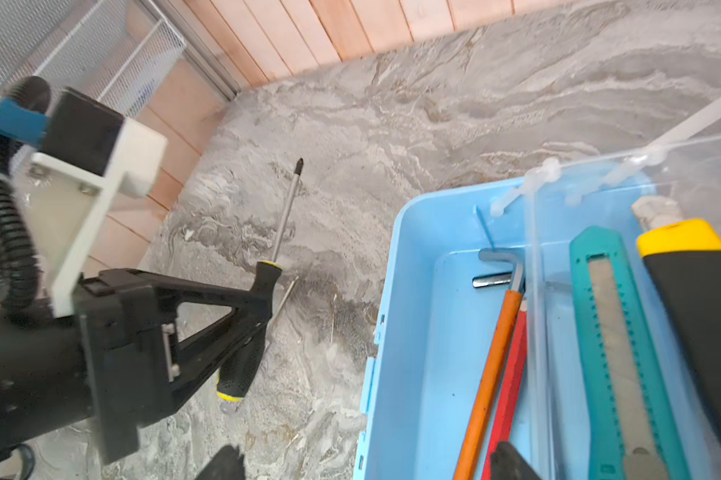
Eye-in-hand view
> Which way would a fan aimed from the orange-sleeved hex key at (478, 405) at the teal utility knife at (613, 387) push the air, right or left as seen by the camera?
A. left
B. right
B
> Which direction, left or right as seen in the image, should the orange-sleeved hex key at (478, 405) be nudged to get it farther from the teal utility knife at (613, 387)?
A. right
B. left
B
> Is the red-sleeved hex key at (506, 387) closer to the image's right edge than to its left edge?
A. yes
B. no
A
